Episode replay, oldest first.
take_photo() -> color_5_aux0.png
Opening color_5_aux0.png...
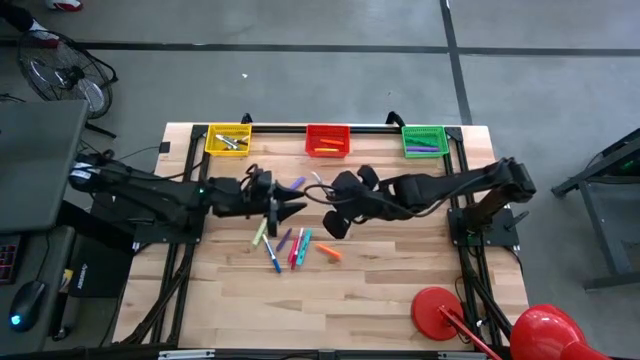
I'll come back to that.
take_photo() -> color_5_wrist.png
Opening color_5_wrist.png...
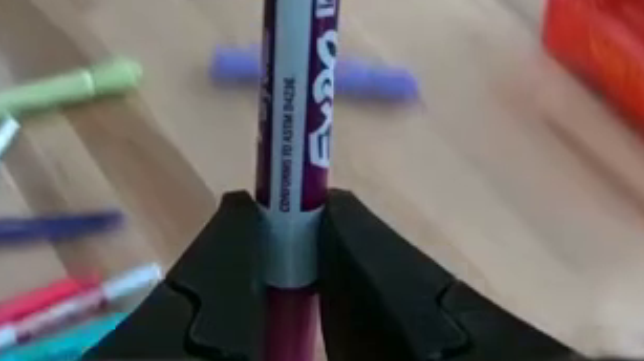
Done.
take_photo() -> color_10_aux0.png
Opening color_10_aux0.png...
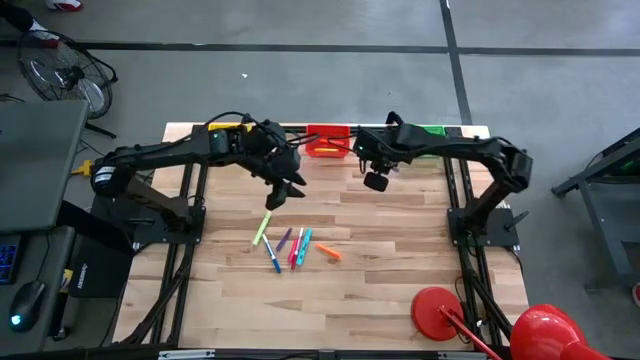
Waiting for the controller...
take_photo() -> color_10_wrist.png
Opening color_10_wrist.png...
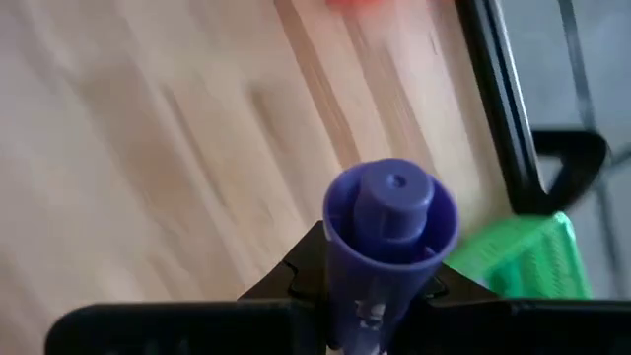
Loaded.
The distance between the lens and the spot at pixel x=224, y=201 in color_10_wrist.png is 22 cm.
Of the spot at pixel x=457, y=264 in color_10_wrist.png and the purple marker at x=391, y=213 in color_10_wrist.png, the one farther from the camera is the spot at pixel x=457, y=264 in color_10_wrist.png.
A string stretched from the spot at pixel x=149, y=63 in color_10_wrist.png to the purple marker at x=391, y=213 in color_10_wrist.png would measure 20 cm.
